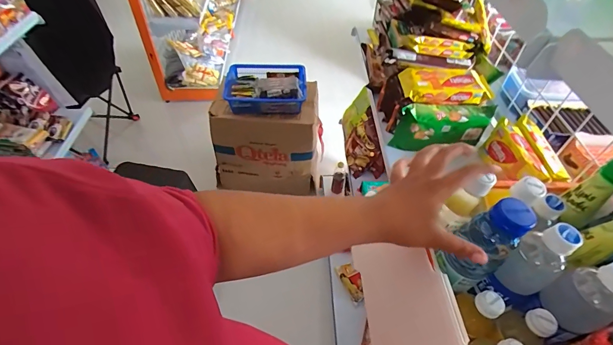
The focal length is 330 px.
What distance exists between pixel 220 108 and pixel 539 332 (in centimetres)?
132.8

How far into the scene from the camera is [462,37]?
0.802m

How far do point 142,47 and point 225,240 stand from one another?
2.147 meters

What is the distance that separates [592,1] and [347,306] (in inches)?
44.81

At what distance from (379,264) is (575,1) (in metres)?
0.420

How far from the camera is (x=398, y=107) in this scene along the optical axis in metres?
0.719

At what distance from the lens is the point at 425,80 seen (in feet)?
2.304

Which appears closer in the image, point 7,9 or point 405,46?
point 405,46

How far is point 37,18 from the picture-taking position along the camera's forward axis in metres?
1.125

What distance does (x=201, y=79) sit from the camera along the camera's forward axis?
216.2 centimetres

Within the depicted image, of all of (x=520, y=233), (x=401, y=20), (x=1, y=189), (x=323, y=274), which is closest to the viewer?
(x=1, y=189)

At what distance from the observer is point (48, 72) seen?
1.387 metres

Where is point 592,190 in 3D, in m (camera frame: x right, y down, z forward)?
(0.372, 0.024, 0.426)

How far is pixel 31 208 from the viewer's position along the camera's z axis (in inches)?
6.76

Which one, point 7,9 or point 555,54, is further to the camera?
point 7,9

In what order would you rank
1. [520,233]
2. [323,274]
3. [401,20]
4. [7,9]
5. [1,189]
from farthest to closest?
[323,274]
[7,9]
[401,20]
[520,233]
[1,189]

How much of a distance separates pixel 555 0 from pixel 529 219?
0.977ft

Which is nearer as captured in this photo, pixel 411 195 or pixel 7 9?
pixel 411 195

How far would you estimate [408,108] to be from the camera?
660mm

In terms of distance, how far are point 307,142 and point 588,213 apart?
1064 mm

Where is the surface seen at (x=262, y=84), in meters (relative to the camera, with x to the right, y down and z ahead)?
(-0.178, -0.353, 1.318)

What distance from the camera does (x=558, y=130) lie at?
699mm

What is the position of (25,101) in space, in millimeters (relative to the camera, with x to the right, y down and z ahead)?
(-1133, -284, 1321)
